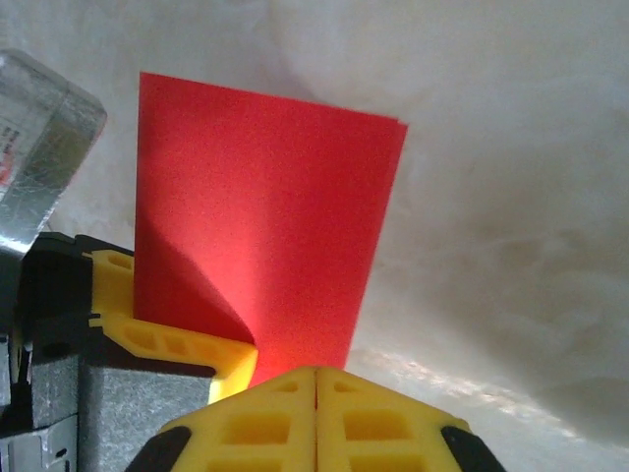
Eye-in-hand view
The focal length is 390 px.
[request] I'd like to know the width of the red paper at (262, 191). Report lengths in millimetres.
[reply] 77
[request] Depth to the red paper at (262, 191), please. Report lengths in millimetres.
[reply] 119
